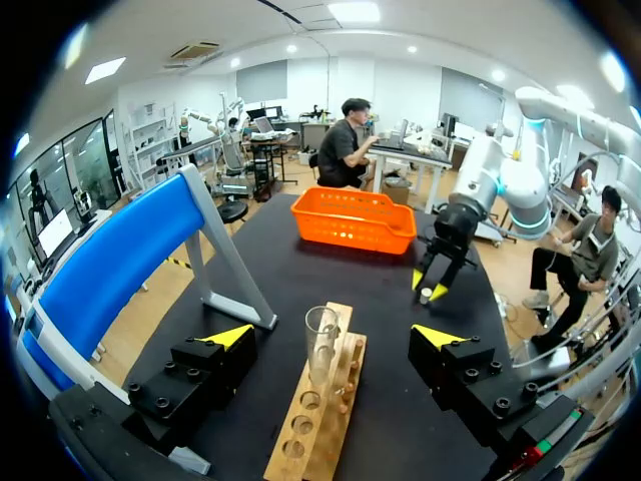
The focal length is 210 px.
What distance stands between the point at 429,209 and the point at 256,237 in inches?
66.86

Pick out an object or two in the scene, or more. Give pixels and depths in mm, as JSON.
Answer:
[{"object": "white stopper", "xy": [428, 293], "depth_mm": 372}]

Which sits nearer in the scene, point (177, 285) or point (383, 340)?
point (383, 340)

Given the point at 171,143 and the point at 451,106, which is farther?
the point at 451,106

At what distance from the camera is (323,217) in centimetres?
46.9

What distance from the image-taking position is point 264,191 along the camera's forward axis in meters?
2.527

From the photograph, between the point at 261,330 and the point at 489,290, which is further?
the point at 489,290

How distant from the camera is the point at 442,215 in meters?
0.321

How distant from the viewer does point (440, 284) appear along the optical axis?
356 mm

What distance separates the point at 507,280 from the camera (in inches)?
56.65

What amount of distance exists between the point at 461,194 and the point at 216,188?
2968 mm

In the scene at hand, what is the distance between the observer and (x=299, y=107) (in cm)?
443.0

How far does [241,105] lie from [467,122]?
4.851 meters

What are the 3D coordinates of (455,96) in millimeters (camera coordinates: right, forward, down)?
(2896, 3336, -3599)

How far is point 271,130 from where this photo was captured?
7.444 ft

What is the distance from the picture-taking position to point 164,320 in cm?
32.0

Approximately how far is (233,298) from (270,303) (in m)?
0.080

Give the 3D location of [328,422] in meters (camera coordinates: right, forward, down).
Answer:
(-0.004, 0.208, 0.220)
